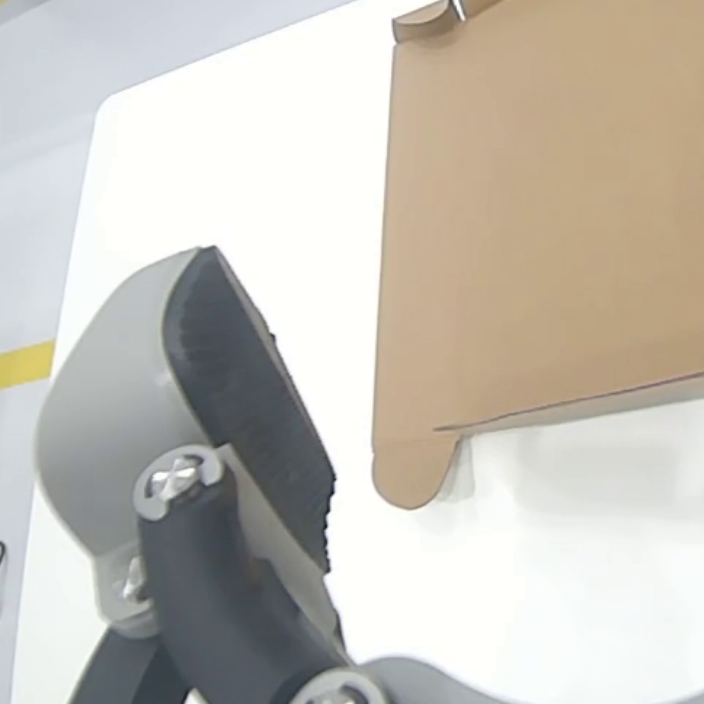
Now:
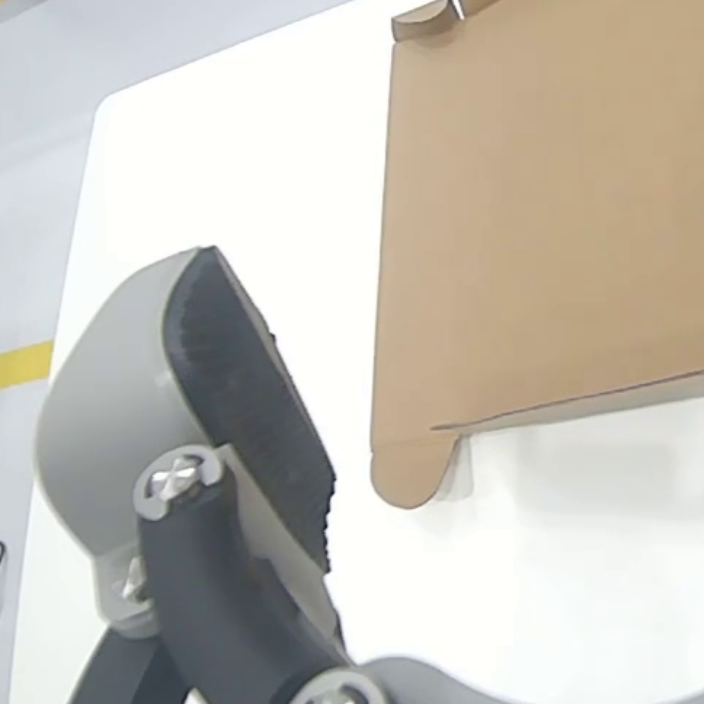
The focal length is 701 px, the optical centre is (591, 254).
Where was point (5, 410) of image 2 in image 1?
[5, 411]
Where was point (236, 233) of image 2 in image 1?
[235, 233]
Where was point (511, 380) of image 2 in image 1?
[512, 381]
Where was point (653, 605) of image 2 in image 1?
[653, 606]
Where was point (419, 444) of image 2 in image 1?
[421, 444]
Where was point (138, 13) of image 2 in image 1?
[139, 14]
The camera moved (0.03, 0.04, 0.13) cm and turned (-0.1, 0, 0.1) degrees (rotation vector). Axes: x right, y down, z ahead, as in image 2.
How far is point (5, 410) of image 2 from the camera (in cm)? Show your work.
Match in image 1: (5, 411)
Lens distortion: too large to triangulate
Estimated depth ≈ 159.4 cm
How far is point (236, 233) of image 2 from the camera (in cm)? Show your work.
Match in image 1: (235, 233)
Lens distortion: small
With the camera's turn undone = (235, 233) rotated by (0.1, 0, -0.1) degrees = (235, 232)
Disparity in x = 235 - 236 = -1 px, too small to triangulate
Estimated depth ≈ 52.7 cm
